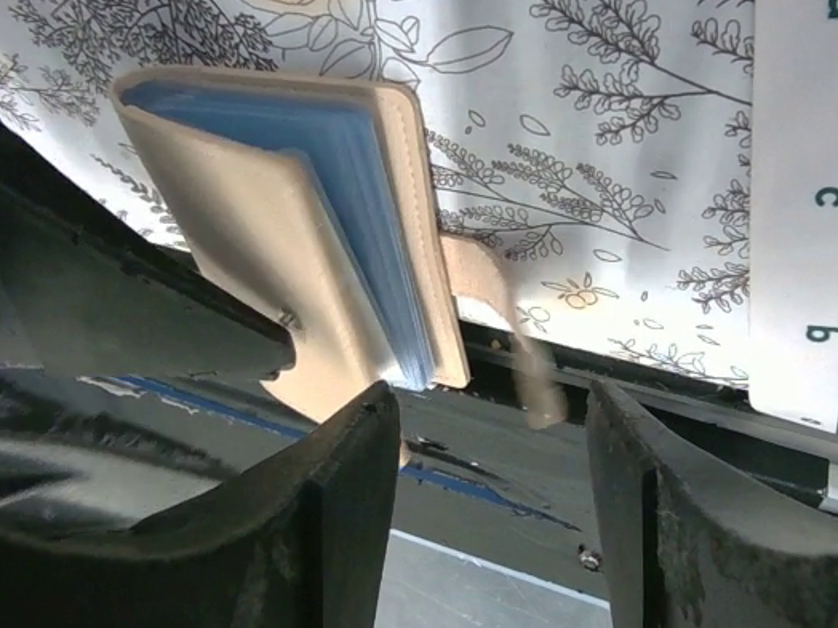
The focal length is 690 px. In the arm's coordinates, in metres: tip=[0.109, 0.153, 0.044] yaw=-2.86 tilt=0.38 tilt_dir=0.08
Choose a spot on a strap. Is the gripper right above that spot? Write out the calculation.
Strap: at (477, 280)
Going straight down, the gripper lands at: (552, 271)
Error right in the picture ≈ -0.020 m
Error up in the picture ≈ -0.009 m
Picture right, in the arm's axes = (cos(yaw), sin(yaw)) = (cos(-2.86), sin(-2.86)) = (-0.961, -0.278)
Picture up, in the arm's axes = (-sin(yaw), cos(yaw)) = (0.278, -0.961)
Move = error right × picture right + error up × picture up = -0.020 × (-0.961, -0.278) + (-0.009) × (0.278, -0.961) = (0.017, 0.014) m
Target = tip + move = (0.109, 0.153) + (0.017, 0.014) = (0.126, 0.167) m
Distance to move = √(0.017² + 0.014²) = 0.022 m
Lined up (within 0.02 m)? 0.022 ≥ 0.02, so no
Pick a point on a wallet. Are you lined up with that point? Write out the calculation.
Wallet: at (283, 155)
Going straight down, the gripper lands at: (552, 271)
Error right in the picture ≈ -0.061 m
Error up in the picture ≈ 0.031 m
Picture right, in the arm's axes = (cos(yaw), sin(yaw)) = (cos(-2.86), sin(-2.86)) = (-0.961, -0.278)
Picture up, in the arm's axes = (-sin(yaw), cos(yaw)) = (0.278, -0.961)
Move = error right × picture right + error up × picture up = -0.061 × (-0.961, -0.278) + 0.031 × (0.278, -0.961) = (0.067, -0.013) m
Target = tip + move = (0.109, 0.153) + (0.067, -0.013) = (0.176, 0.140) m
Distance to move = √(0.067² + (-0.013)²) = 0.068 m
Lined up (within 0.02 m)? 0.068 ≥ 0.02, so no
